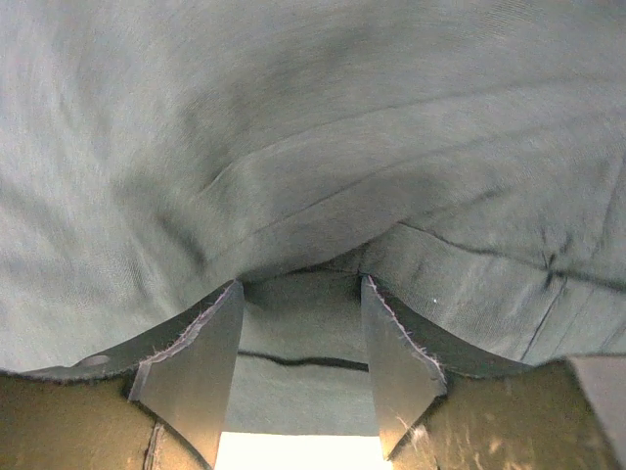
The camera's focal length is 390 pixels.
| relative depth pixel (600, 311) wrt pixel (521, 26) | 1.6 inches |
| camera proximity pixel (305, 181) vs pixel (373, 412) | pixel (305, 181) |
| nearest pick (pixel (136, 244), pixel (209, 413)) | pixel (209, 413) |
| camera range to pixel (594, 256) | 5.3 inches |
